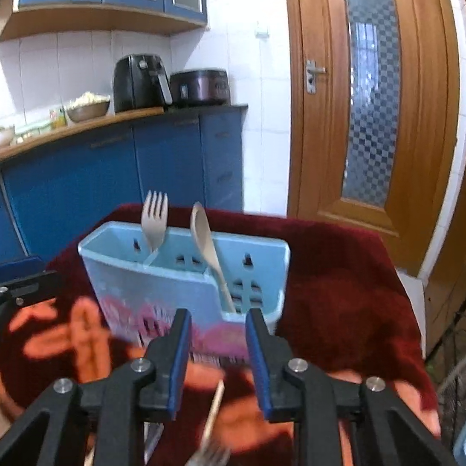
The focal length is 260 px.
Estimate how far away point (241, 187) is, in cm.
157.0
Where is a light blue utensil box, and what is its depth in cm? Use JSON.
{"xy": [141, 288], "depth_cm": 21.2}
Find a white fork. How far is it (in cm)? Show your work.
Pixel: (155, 209)
Edges: (151, 251), (156, 191)
Apparent size = √((156 − 151)² + (251 − 191)²) = 60 px
True size ≈ 6.1 cm
Distance from the camera = focal length × true size ÷ apparent size = 260 × 6.1 ÷ 60 = 26.4 cm
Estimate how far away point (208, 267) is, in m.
0.237
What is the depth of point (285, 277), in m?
0.212
